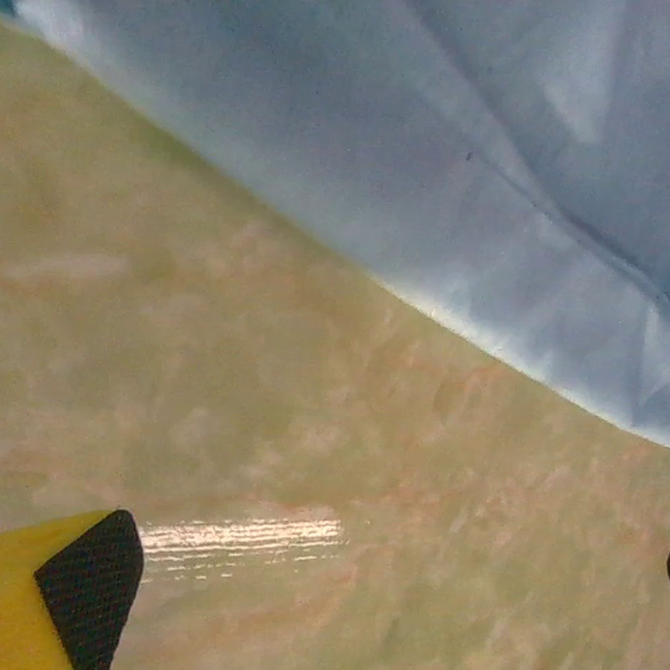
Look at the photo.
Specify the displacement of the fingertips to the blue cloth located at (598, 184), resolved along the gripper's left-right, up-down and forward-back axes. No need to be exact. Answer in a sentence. Reaching the blue cloth located at (598, 184) means the fingers travel 89 mm to the right, 9 mm up and 191 mm forward.
